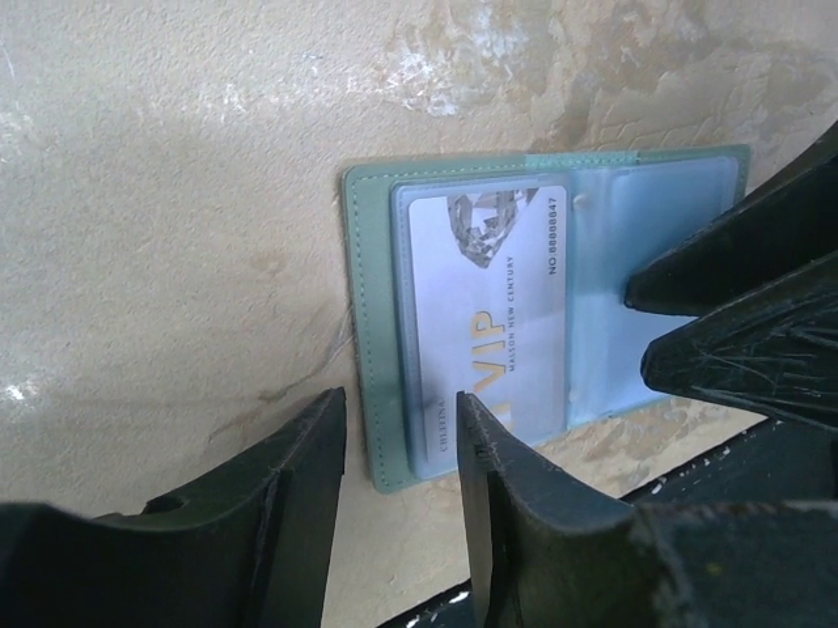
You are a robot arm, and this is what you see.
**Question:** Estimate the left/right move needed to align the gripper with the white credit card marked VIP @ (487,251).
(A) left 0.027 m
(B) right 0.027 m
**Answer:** (B) right 0.027 m

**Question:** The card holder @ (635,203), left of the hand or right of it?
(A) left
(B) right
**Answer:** (B) right

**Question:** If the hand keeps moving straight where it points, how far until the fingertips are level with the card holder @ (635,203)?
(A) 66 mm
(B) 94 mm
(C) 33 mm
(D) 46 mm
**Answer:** (A) 66 mm

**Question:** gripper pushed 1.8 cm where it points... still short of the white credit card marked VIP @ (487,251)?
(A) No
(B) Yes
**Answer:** (B) Yes

